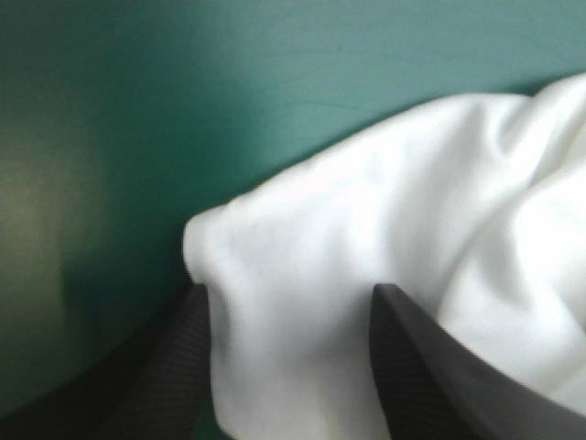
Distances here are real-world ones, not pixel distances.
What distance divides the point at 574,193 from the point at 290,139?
0.076 meters

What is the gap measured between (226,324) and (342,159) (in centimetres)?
5.5

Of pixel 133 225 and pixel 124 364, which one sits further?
pixel 133 225

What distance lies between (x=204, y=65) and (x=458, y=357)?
0.092 m

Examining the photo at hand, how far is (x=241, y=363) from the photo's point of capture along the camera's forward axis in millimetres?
127

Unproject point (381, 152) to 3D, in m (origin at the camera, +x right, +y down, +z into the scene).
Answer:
(0.025, -0.012, 0.123)

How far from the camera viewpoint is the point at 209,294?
0.388 feet

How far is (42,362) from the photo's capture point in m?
0.127

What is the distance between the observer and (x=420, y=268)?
125 mm

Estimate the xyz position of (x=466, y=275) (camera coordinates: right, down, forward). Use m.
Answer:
(0.047, 0.021, 0.122)

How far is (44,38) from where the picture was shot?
114 millimetres

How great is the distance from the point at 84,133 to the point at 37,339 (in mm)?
59

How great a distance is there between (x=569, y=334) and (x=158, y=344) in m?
0.108

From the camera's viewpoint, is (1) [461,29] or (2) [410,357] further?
(1) [461,29]

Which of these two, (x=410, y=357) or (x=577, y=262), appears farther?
(x=577, y=262)

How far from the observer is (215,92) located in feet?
0.402

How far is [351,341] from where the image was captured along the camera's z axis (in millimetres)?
131

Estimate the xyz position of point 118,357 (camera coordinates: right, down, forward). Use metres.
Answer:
(-0.030, 0.029, 0.082)

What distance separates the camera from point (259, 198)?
0.395 feet

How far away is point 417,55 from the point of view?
128 mm

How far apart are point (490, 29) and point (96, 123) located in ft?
0.368
